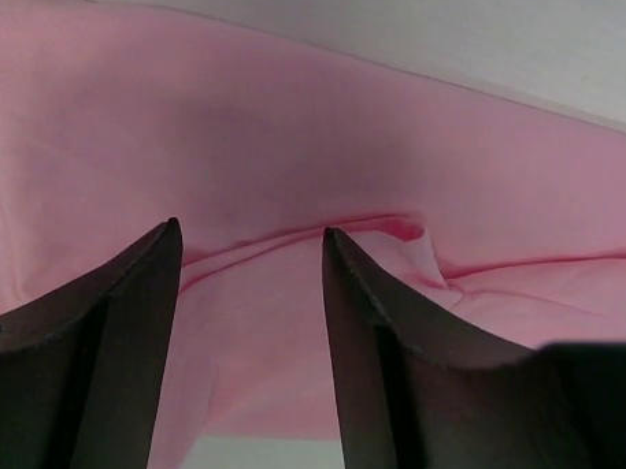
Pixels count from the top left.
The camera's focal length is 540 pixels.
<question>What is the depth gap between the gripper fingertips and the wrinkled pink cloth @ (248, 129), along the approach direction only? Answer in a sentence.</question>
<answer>Looking down the gripper's axis, the fingertips are behind the wrinkled pink cloth @ (248, 129) by 0.048 metres.</answer>
